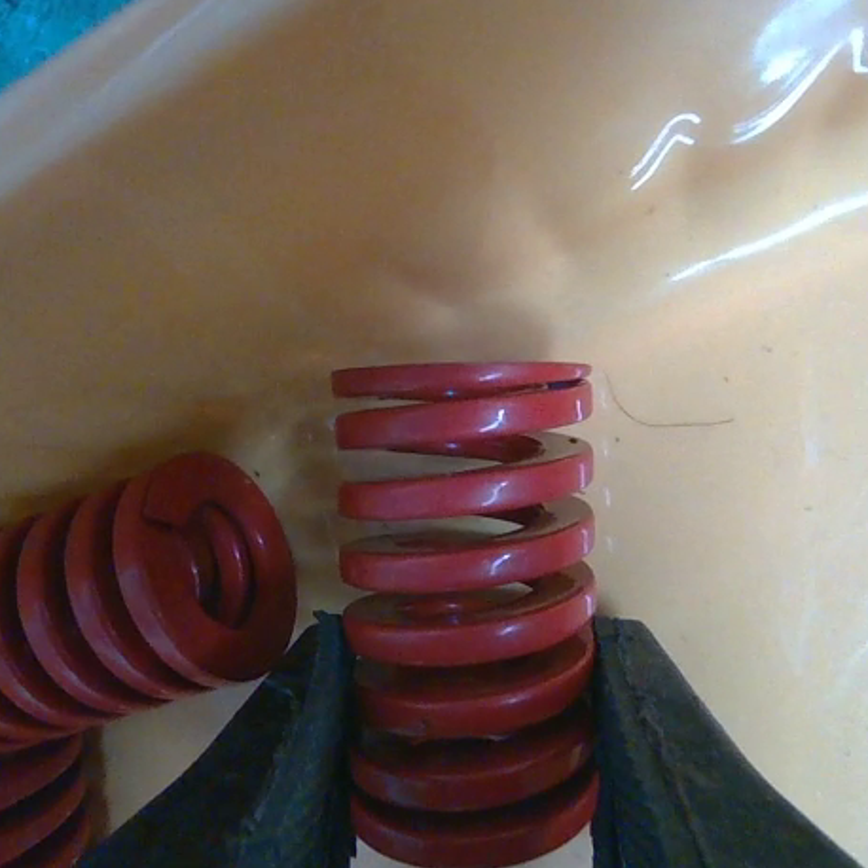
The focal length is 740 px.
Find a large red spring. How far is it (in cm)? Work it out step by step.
Position in the image: (469, 637)
Endpoints: (346, 619), (592, 614)
Size in pixels = sqrt((592 - 346)^2 + (619 - 614)^2) = 246 px
True size ≈ 2.7 cm
Depth = focal length * true size / size in pixels = 740 * 2.7 / 246 = 8.1 cm
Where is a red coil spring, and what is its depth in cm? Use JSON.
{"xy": [6, 817], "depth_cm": 10.0}
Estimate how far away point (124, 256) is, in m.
0.073
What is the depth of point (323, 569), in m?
0.109
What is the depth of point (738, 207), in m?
0.092
